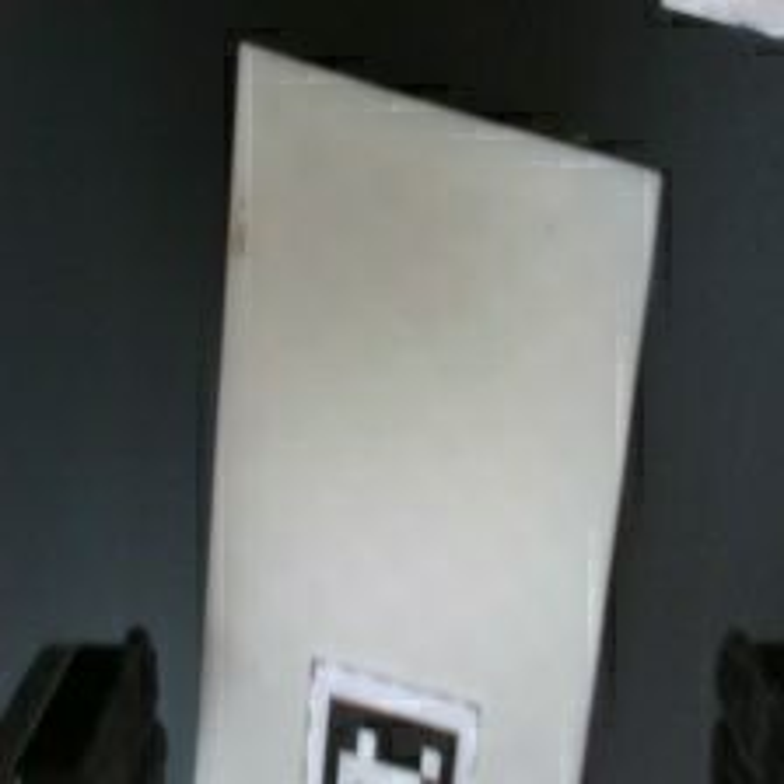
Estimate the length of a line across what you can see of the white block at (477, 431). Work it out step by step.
True span ≈ 6.1 cm
Opposite edges: (217, 414), (626, 441)
Span in pixels = √((626 - 217)² + (441 - 414)²) = 410 px
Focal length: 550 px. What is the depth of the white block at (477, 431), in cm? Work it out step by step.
Distance = focal length · true span / span in pixels = 550 · 6.1 / 410 = 8.2 cm
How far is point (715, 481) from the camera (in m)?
0.113
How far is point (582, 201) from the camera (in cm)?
7.9
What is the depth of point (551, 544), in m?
0.084
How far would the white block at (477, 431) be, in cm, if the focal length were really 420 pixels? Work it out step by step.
Distance = focal length · true span / span in pixels = 420 · 6.1 / 410 = 6.2 cm
